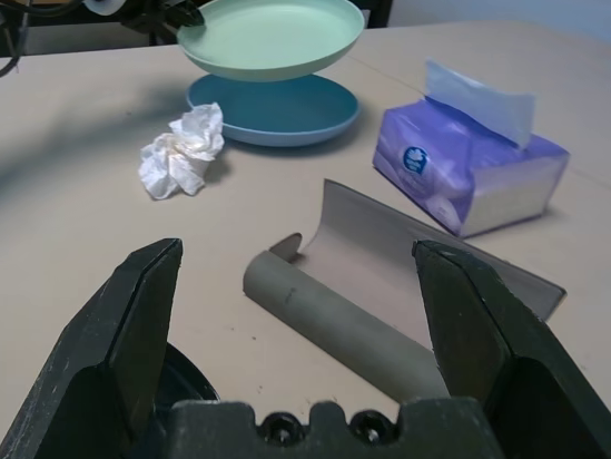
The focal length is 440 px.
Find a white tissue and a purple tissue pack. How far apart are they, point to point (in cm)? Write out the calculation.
White tissue: at (175, 160), depth ≈ 35.7 cm
Purple tissue pack: at (472, 177), depth ≈ 31.2 cm
Offset across the image ≈ 22.0 cm
Depth offset = 35.7 − 31.2 = 4.5 cm
Total distance = √(offset across the image² + depth offset²) = √(22.0² + 4.5²) = 22.5 cm
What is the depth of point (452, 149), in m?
0.338
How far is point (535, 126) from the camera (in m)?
0.523
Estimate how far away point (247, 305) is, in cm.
26.5
